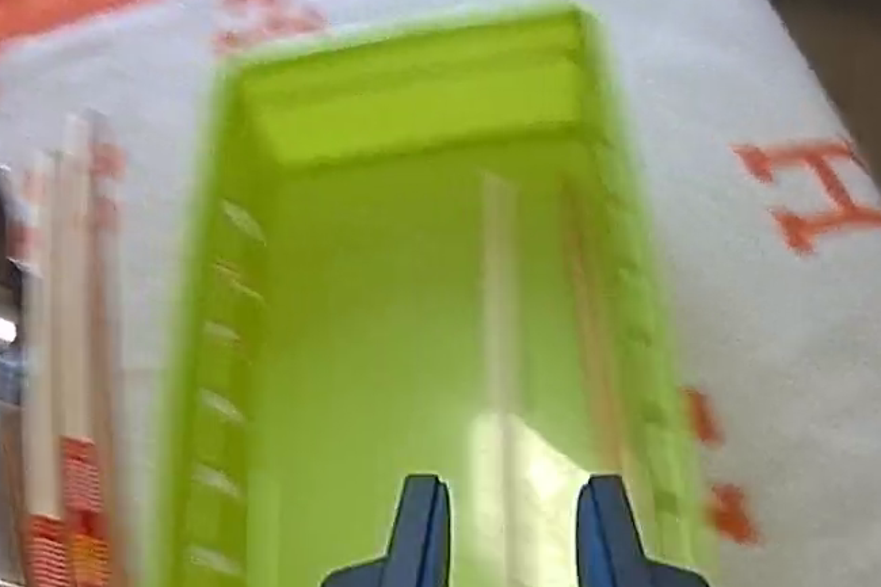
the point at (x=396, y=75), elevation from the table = 3.2 cm
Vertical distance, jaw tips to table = 7.4 cm
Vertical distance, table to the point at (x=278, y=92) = 3.5 cm
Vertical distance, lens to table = 20.1 cm
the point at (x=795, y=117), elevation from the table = 0.0 cm
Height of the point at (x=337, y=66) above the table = 3.8 cm
